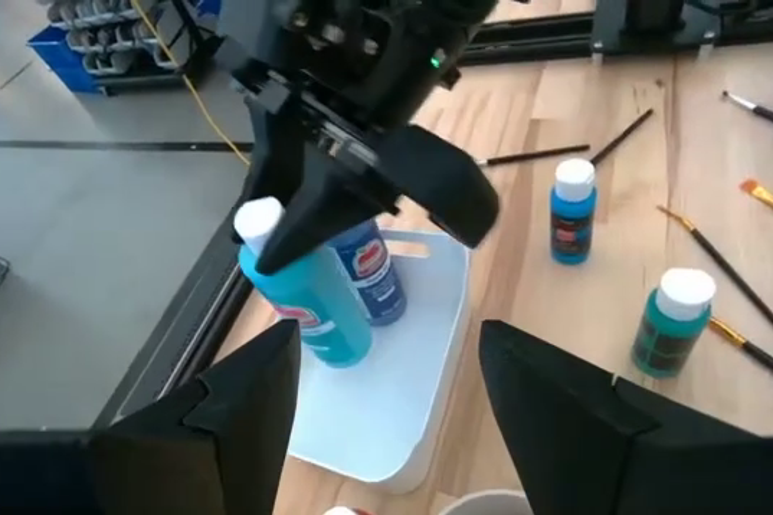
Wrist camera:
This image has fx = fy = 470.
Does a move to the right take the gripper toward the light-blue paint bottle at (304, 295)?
No

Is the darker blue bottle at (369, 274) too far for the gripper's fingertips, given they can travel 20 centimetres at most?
Yes

